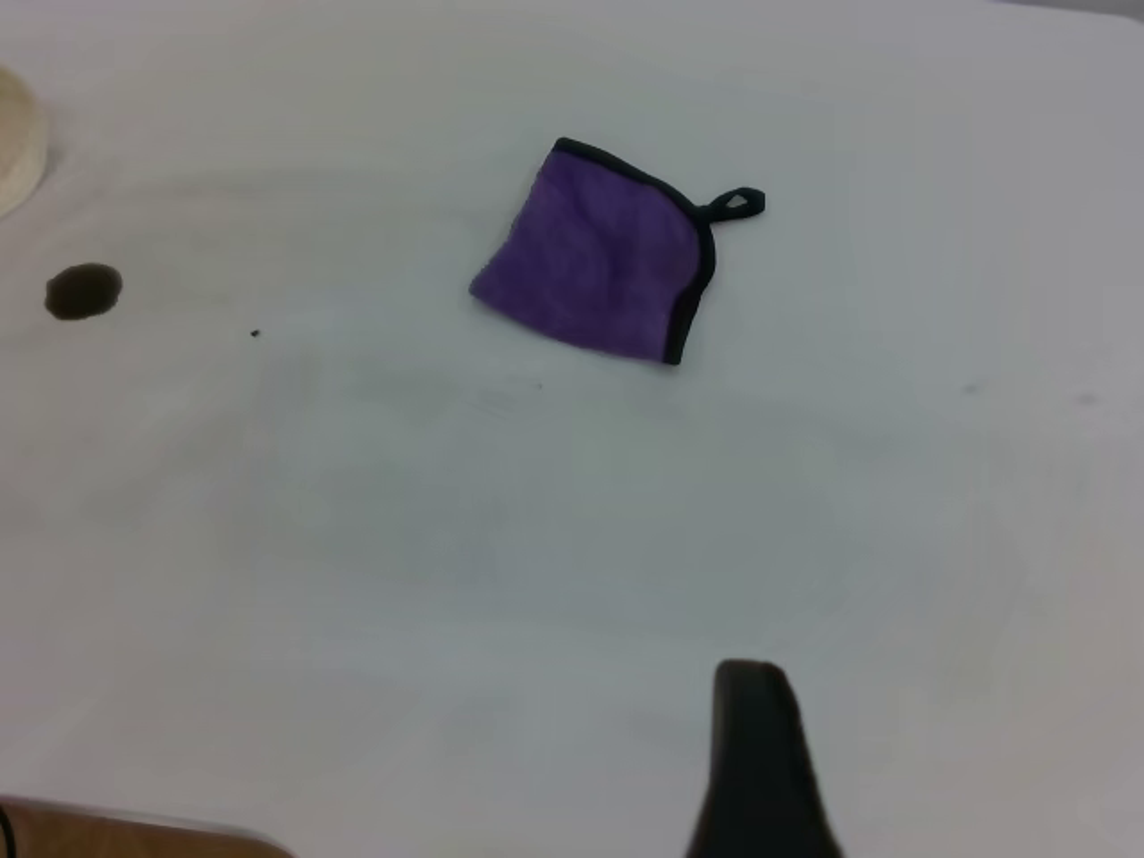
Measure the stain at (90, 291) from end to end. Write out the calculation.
Real size: about 3.9 cm
Edge pixels: (47, 291), (120, 291)
Size in pixels = 120 - 47 = 73 px
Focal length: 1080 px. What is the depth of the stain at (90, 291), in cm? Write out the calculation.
Depth = focal length * real size / size in pixels = 1080 * 3.9 / 73 = 57.7 cm
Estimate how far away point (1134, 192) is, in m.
0.638
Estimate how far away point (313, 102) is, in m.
0.668
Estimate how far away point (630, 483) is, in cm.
53.3
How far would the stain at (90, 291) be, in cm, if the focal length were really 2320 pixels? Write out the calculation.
Depth = focal length * real size / size in pixels = 2320 * 3.9 / 73 = 123.9 cm
